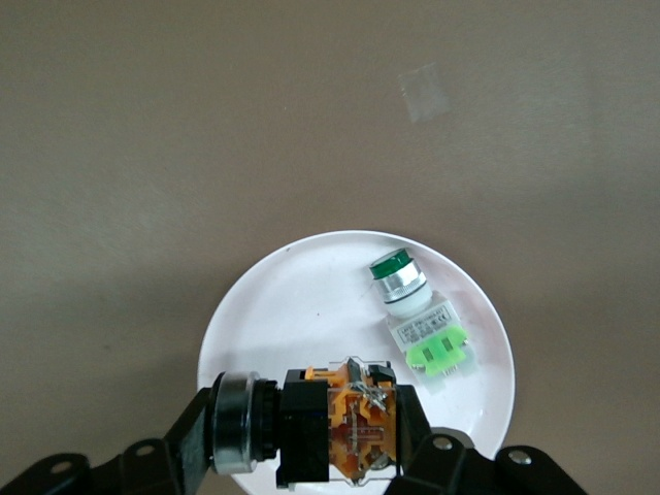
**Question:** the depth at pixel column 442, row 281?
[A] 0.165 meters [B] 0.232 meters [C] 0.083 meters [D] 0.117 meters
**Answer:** B

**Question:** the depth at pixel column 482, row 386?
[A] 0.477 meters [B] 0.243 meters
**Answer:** B

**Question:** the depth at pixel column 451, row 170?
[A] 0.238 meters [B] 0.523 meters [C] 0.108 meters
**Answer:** A

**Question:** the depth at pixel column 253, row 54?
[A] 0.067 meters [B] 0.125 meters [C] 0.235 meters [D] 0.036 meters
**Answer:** C

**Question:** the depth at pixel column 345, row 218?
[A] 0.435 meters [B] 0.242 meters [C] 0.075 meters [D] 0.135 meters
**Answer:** B

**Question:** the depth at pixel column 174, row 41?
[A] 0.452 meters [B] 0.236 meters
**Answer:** B

